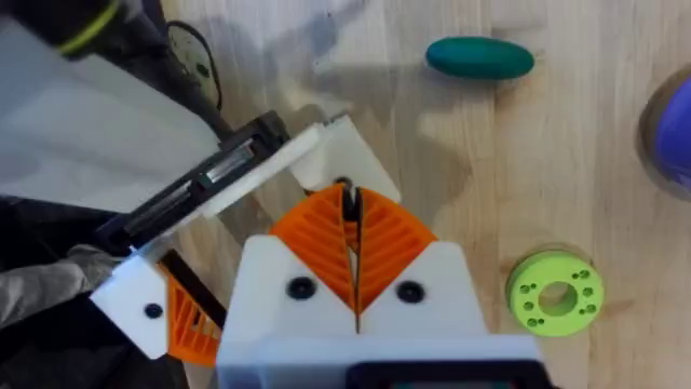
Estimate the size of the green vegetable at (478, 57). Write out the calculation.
Real size ≈ 9.2 cm
Edge pixels: (425, 53), (535, 62)
Apparent size = √((535 − 425)² + (62 − 53)²) = 110 px
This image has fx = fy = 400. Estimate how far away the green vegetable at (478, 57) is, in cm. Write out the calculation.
Depth = focal length × real size / apparent size = 400 × 9.2 / 110 = 33.5 cm
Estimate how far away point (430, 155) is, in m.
0.377
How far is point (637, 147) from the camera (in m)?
0.366
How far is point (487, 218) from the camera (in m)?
0.390
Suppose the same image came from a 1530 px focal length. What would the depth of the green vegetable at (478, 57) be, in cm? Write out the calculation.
Depth = focal length × real size / apparent size = 1530 × 9.2 / 110 = 128.0 cm
